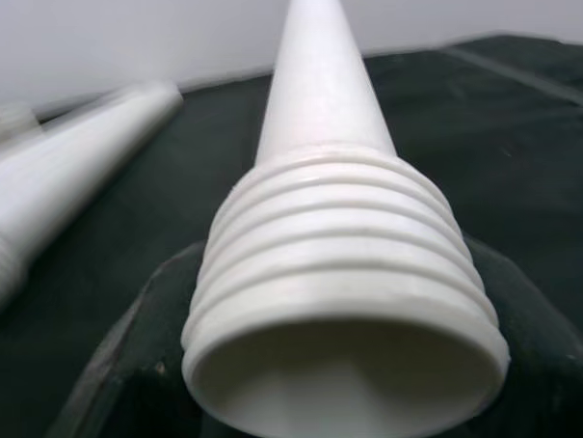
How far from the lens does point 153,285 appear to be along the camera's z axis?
0.068 metres

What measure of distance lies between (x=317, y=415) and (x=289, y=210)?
3.8 centimetres

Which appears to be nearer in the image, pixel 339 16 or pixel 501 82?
pixel 339 16

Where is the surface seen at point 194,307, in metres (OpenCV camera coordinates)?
(-0.015, 0.014, 0.061)

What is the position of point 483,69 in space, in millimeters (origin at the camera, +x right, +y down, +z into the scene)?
(201, -156, 407)

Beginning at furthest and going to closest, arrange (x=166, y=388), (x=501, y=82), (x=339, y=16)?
(x=501, y=82), (x=339, y=16), (x=166, y=388)

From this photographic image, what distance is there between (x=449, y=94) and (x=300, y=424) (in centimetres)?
35.1

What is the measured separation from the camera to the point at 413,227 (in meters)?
0.057

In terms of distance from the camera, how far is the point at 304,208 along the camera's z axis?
57 millimetres

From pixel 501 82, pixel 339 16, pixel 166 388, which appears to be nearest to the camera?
pixel 166 388

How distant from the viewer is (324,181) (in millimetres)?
59

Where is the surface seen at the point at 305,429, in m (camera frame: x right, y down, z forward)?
(0.002, 0.036, 0.068)

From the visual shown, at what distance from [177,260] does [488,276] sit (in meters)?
0.055

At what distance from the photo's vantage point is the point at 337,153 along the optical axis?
0.062 m

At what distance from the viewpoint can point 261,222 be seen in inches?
2.29

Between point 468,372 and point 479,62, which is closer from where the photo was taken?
point 468,372

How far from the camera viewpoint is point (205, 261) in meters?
0.063

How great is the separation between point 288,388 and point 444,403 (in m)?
0.026

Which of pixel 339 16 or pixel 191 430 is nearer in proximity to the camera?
pixel 191 430

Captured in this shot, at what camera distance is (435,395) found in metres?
0.064

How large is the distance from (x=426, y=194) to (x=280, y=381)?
40 mm

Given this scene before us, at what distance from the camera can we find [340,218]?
5.5 cm

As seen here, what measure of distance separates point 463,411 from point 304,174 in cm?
4.4
